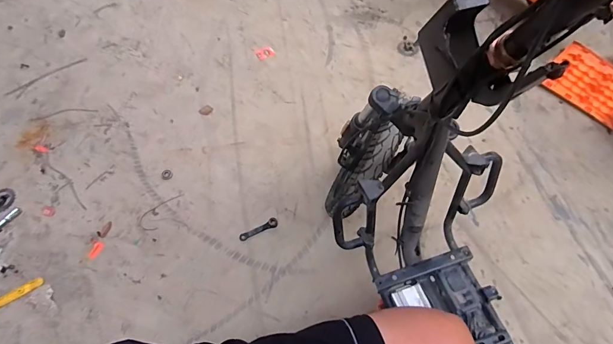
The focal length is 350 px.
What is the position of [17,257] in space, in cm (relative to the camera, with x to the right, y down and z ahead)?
(-84.4, 24.9, 102.0)

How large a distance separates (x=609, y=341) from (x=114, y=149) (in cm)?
160.7

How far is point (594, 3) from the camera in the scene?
278 mm

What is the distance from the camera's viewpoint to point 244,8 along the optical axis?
1563 millimetres

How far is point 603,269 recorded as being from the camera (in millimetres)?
1024

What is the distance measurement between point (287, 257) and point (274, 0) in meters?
1.173

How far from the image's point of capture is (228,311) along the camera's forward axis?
38.26 inches

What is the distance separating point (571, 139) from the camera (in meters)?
1.213

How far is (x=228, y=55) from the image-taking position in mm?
1434

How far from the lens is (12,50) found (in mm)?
1412

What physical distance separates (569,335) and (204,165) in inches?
47.27

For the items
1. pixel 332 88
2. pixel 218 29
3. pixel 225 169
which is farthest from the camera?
pixel 218 29

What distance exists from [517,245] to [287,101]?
906mm

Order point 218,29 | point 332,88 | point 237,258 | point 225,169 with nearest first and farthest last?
point 237,258 → point 225,169 → point 332,88 → point 218,29

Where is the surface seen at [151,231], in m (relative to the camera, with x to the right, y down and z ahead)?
(-0.477, 0.183, 1.077)

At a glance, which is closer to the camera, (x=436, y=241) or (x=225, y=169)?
(x=436, y=241)

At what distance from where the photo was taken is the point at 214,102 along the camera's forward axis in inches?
52.14

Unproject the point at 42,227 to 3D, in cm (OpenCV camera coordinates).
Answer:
(-80.2, 16.9, 106.3)

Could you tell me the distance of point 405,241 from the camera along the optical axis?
0.764 metres

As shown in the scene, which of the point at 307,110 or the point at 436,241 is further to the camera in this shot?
the point at 307,110

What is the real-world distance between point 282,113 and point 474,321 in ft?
2.931

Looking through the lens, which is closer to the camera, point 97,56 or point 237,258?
point 237,258

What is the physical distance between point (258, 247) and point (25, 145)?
0.890 meters
